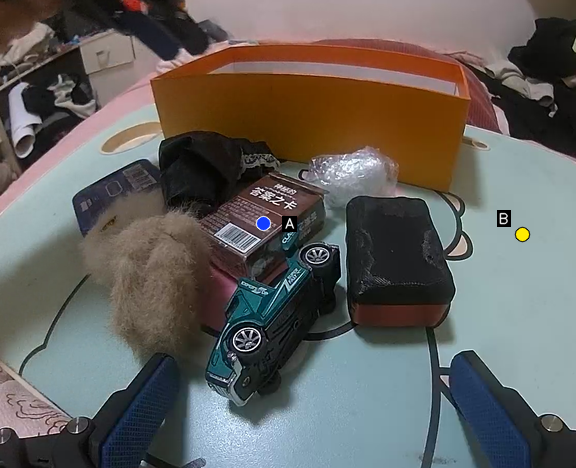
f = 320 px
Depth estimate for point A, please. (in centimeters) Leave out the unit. 14.3
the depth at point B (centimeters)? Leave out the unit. 15.7
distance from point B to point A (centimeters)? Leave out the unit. 15.4
